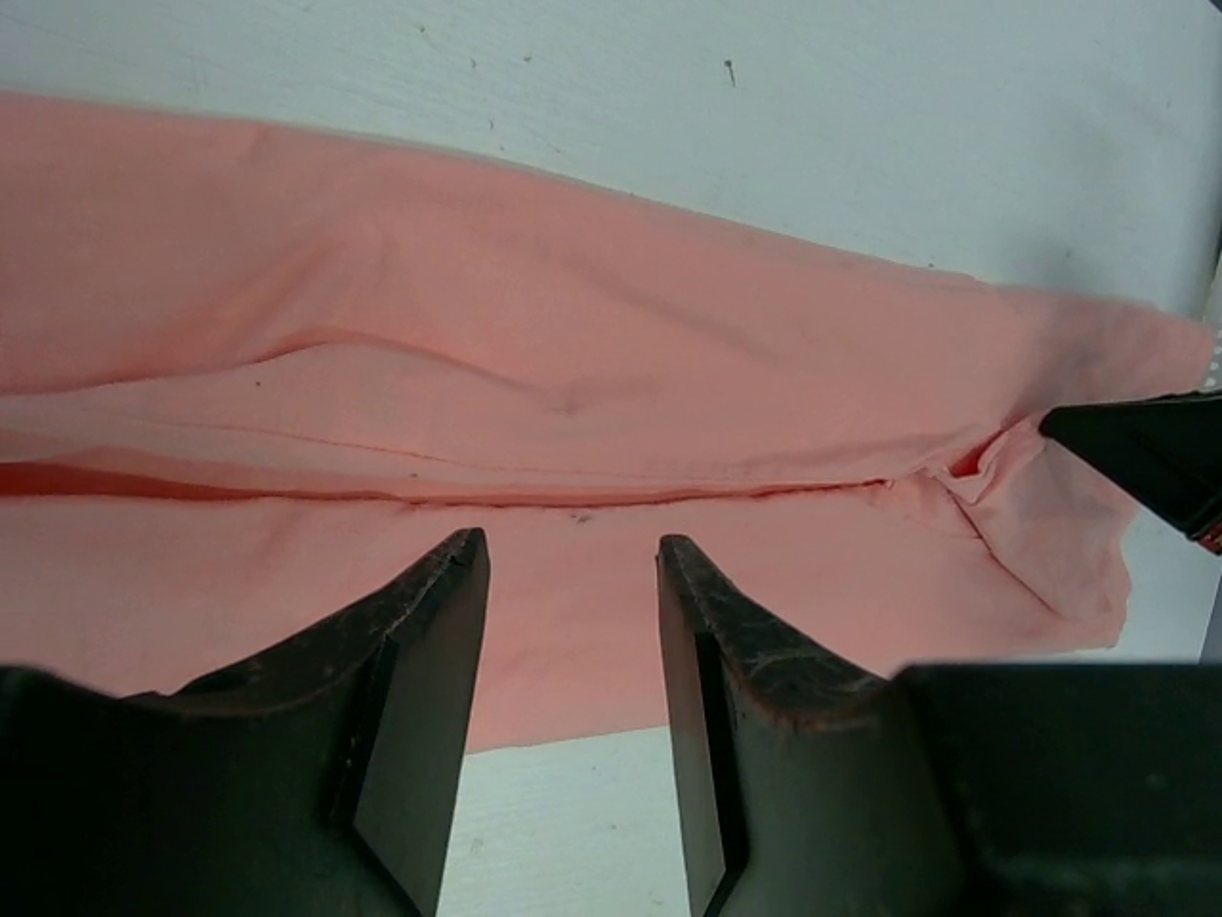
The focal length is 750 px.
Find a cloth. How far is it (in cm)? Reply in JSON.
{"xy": [298, 354], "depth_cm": 23.7}
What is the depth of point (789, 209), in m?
0.326
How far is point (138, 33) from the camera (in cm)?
20.3
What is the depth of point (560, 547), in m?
0.292
